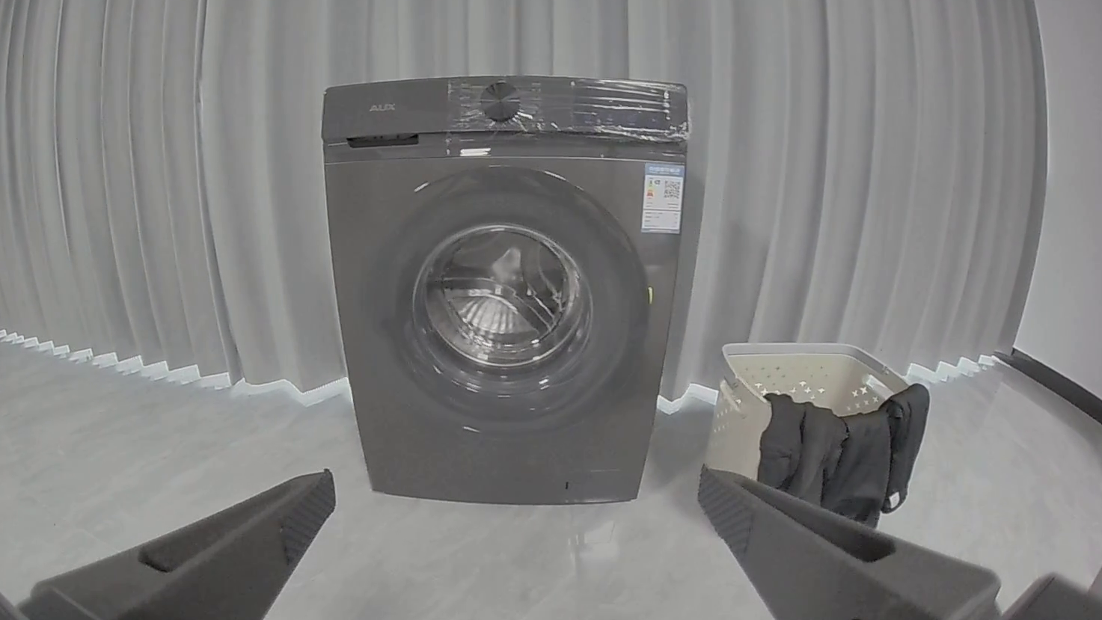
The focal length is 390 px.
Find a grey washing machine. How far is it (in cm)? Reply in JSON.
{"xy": [506, 220], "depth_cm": 61.9}
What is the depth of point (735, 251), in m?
1.06
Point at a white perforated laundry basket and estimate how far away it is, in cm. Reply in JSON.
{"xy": [830, 375], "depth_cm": 74.4}
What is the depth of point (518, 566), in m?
0.64
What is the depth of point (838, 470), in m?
0.51
